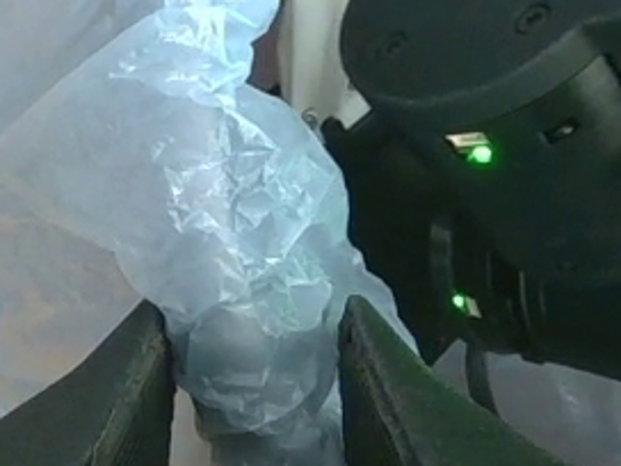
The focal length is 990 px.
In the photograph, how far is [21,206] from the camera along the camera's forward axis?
147 millimetres

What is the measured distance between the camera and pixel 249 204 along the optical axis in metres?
0.123

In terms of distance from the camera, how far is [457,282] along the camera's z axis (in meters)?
0.227

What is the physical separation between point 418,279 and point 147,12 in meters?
0.124

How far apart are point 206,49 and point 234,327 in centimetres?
3.4

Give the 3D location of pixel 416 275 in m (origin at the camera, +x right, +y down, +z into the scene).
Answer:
(0.024, 0.009, 0.231)

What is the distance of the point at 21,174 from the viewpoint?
0.141 meters

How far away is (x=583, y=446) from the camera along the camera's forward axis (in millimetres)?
272

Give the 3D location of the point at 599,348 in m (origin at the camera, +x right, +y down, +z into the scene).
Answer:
(0.061, 0.024, 0.214)

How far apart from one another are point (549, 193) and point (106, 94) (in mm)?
80

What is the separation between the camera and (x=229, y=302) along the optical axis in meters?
0.121

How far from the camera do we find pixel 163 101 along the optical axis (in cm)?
12.0

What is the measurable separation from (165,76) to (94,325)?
0.049 m

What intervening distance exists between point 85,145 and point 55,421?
4.6 centimetres

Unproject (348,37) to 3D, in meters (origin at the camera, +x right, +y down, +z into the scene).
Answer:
(0.006, -0.035, 0.173)

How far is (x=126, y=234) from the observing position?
0.126 m

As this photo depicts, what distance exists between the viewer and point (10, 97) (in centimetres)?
14.6
